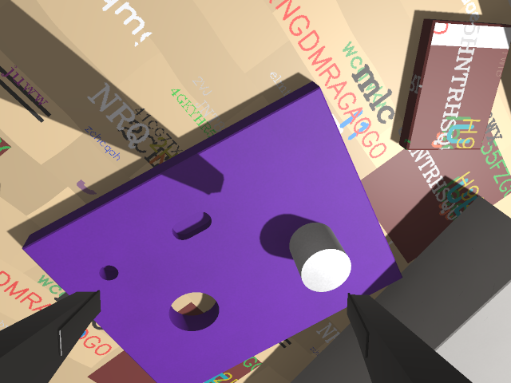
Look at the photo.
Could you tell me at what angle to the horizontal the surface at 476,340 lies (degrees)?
Approx. 0 degrees.

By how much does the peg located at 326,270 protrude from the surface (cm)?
Approx. 2 cm.

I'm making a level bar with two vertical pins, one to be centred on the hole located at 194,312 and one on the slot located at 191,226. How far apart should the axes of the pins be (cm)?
Approx. 4 cm.

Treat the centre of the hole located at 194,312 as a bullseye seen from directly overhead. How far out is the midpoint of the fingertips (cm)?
Approx. 5 cm.

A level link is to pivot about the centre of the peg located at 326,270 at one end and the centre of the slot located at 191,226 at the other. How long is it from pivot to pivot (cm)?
Approx. 5 cm.

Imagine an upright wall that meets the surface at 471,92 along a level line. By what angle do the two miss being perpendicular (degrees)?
Approx. 0 degrees.

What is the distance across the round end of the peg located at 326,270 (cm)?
Approx. 2 cm.

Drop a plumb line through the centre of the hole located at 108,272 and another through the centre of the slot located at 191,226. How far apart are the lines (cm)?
Approx. 4 cm.

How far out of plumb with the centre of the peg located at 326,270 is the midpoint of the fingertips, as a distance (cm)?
Approx. 4 cm.

